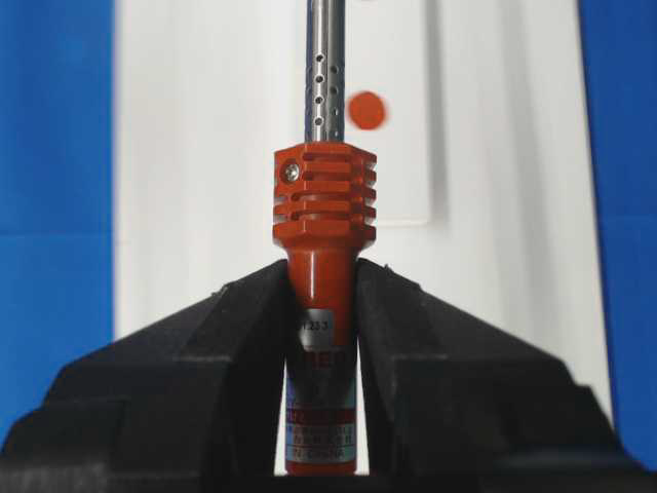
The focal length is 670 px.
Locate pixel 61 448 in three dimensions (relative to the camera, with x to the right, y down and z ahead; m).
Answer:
(-0.027, 0.019, 0.067)

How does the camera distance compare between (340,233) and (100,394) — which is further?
(340,233)

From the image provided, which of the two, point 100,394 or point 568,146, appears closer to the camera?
point 100,394

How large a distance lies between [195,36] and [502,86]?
0.153 metres

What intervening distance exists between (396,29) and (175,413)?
0.284 metres

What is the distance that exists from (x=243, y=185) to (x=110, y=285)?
7.7 centimetres

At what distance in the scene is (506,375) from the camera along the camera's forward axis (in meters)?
0.079

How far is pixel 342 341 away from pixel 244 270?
0.168m

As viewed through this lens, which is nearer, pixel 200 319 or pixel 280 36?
pixel 200 319

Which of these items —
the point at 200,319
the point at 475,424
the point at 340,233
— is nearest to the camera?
the point at 475,424

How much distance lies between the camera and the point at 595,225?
1.063ft

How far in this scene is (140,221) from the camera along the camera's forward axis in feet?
1.020

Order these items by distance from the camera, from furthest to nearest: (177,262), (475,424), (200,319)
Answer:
1. (177,262)
2. (200,319)
3. (475,424)

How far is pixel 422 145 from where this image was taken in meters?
0.319

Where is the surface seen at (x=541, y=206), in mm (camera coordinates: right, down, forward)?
(105, -24, 323)

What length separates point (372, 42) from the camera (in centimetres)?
31.7

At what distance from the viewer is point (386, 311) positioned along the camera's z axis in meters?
0.107

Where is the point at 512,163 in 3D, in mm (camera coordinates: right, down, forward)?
(92, -45, 325)

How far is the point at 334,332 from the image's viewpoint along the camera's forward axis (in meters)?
0.147

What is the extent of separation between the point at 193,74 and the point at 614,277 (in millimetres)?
226

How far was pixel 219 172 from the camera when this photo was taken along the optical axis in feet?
1.036

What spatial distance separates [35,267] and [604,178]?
0.275m

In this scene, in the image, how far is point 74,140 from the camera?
1.040 ft
